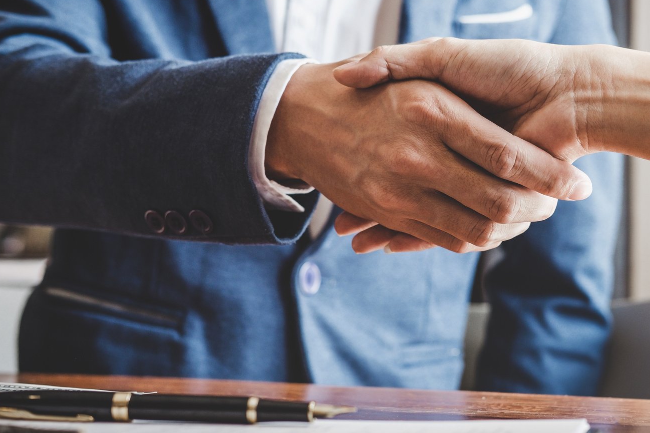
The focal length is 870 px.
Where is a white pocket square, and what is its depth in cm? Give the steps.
Location: (499, 16)
Edge pixels: (457, 21), (534, 11)
Size in the image = sqrt((534 - 457)**2 + (21 - 11)**2) = 78 px
Real size ~ 7.1 cm
Distance from the camera = focal length * real size / size in the image = 870 * 7.1 / 78 = 79.2 cm
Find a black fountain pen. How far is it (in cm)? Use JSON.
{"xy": [154, 407], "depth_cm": 37.0}
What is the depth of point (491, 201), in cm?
51.9
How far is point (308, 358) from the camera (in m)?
0.670
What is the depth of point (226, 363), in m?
0.671
